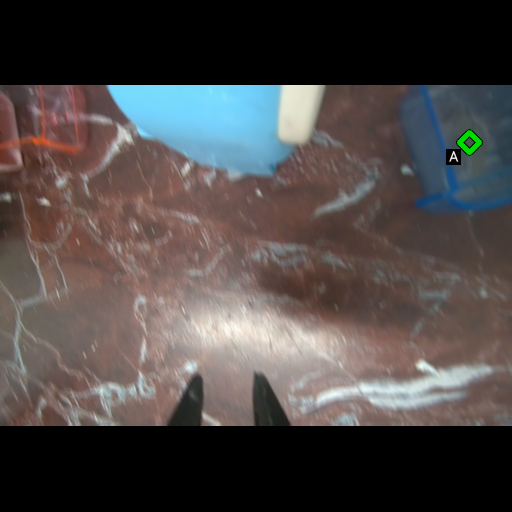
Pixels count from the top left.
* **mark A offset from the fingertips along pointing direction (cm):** 4.9
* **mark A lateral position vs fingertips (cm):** 11.1 right
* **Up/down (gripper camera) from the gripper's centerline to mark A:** up
